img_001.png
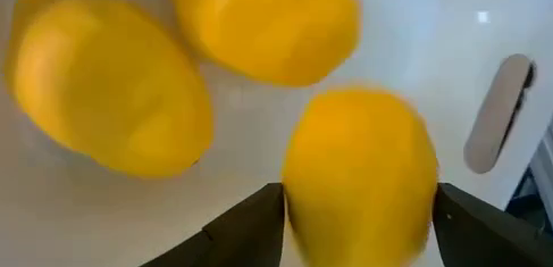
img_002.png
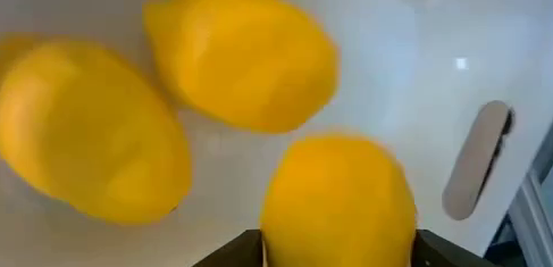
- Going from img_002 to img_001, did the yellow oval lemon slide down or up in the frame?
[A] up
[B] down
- [A]
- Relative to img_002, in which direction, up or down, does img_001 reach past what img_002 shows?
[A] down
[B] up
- [A]
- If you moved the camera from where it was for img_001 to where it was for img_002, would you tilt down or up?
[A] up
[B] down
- [A]
